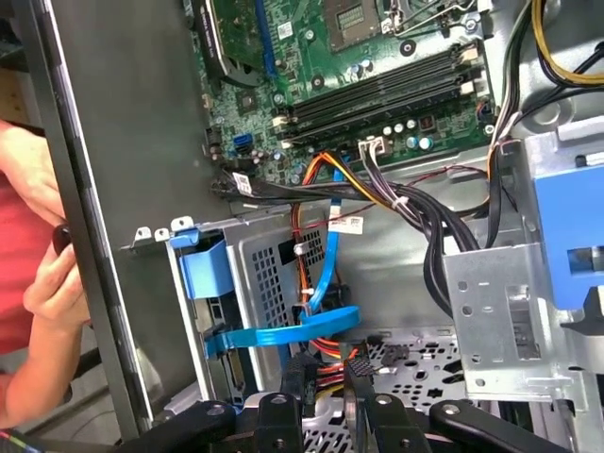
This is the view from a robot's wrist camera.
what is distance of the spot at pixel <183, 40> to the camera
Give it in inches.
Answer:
roughly 14.0 inches
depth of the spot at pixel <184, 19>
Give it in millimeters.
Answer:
roughly 361 millimeters
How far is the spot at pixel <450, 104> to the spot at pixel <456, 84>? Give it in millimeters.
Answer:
roughly 16 millimeters
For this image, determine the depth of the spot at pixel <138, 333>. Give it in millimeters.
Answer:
roughly 246 millimeters
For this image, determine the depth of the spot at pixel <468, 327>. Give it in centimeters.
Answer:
roughly 14.8 centimeters
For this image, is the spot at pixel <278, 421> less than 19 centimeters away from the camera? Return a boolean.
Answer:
true
